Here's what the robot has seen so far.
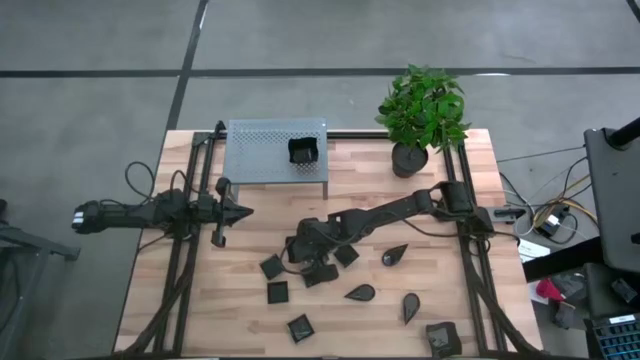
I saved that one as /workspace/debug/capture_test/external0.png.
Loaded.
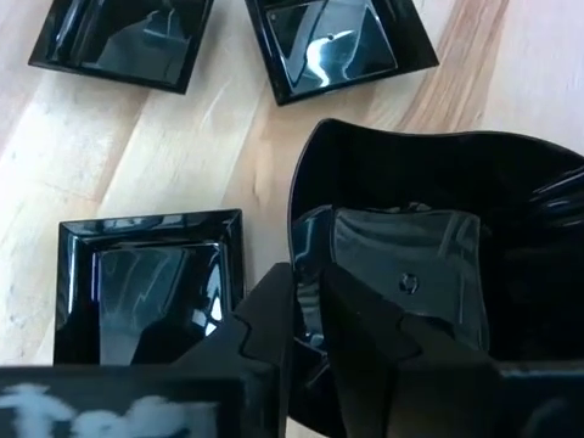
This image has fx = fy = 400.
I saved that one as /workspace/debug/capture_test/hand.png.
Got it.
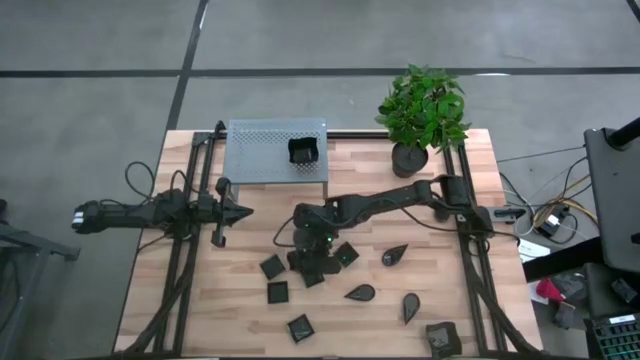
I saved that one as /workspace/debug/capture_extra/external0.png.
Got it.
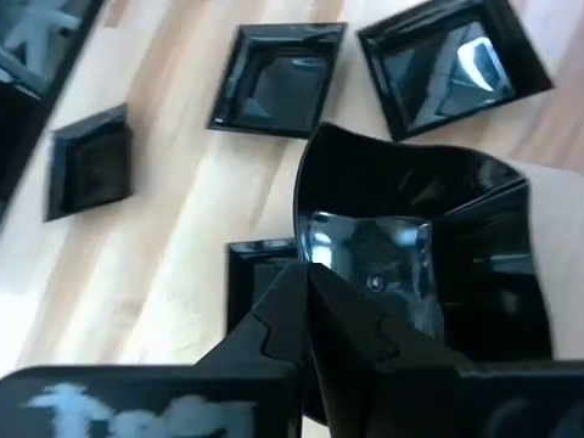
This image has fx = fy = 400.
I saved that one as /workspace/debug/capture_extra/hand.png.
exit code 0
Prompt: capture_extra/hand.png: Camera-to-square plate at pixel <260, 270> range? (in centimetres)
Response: 18.8 cm

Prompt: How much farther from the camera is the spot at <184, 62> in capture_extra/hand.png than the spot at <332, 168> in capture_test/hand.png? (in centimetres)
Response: 11.0 cm

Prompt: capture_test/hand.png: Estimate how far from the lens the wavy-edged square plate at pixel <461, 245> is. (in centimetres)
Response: 13.9 cm

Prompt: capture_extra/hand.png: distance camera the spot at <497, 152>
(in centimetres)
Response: 16.8 cm

